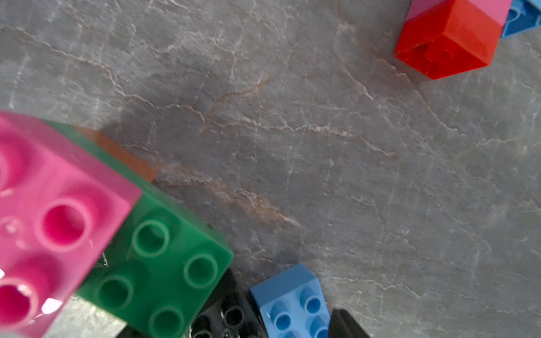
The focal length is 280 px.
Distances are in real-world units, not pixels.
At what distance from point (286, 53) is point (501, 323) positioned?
8.94 inches

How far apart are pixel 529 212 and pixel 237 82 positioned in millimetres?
219

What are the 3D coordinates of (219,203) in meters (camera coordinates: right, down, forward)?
(-0.026, 0.016, 0.137)

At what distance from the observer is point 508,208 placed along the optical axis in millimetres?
205

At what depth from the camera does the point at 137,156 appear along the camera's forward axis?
0.399ft

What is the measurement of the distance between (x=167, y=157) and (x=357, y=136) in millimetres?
104

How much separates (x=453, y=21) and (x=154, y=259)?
160mm

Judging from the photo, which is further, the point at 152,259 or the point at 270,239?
the point at 270,239

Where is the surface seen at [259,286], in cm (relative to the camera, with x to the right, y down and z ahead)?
(-0.7, 5.7, 14.4)

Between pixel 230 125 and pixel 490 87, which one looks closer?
pixel 230 125

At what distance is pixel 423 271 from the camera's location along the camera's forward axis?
0.602 ft

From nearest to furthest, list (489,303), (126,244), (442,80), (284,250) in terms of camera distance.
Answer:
(126,244) < (284,250) < (442,80) < (489,303)

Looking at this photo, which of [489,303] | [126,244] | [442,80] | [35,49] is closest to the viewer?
[126,244]

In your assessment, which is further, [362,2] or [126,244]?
[362,2]

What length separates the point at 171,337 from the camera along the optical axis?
2.84 inches

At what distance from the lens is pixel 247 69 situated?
13.7 centimetres

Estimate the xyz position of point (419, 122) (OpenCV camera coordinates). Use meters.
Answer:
(0.087, -0.026, 0.175)

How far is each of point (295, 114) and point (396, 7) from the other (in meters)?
0.082

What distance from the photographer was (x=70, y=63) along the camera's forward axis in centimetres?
11.0

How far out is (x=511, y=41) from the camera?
195 mm

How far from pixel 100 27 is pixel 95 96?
0.028 m

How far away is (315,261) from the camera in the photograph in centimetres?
15.7

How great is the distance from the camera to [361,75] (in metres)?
0.159
